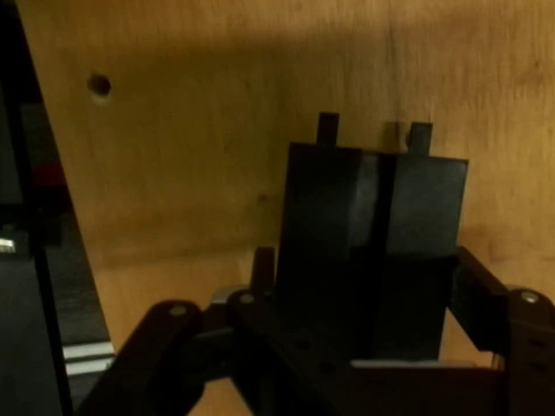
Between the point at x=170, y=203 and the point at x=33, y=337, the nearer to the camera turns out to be the point at x=170, y=203.
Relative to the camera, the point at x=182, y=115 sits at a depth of 17.6 centimeters.
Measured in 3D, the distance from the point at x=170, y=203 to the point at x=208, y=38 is 7.0 centimeters.
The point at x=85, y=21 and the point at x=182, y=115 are 5.0 centimeters apart.
